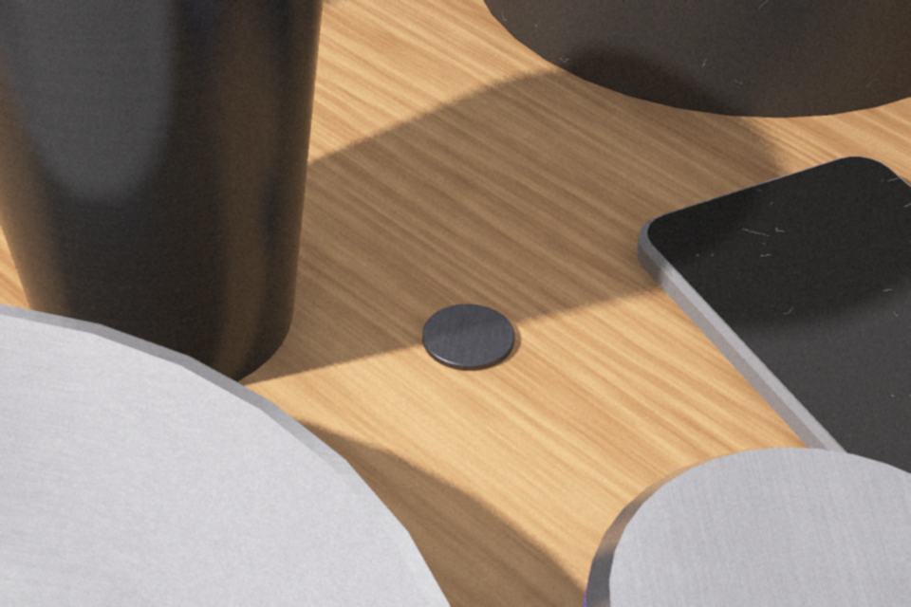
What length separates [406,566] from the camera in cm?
30.1

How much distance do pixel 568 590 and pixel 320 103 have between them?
18.3 centimetres

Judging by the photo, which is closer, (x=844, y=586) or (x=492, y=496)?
(x=844, y=586)

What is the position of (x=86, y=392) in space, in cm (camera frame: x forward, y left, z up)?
(34.6, 7.3, -1.8)

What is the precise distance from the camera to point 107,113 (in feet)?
1.08

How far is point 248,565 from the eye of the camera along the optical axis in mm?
331

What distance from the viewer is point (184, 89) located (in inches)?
12.98

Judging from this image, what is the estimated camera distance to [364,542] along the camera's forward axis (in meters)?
0.31

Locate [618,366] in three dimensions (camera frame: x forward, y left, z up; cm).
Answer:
(40.5, -3.8, -1.5)

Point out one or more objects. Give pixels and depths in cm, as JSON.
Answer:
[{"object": "coin", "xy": [468, 337], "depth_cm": 40.9}]

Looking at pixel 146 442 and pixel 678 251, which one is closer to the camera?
pixel 146 442

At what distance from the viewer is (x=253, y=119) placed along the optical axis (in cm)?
34.6

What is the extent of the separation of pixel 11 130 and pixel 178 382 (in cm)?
5.9

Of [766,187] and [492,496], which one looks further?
[766,187]

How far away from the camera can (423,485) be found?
0.38 meters

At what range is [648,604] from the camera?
30.8 cm

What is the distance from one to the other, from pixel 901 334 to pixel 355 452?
0.426 ft

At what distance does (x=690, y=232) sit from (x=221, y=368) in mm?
122
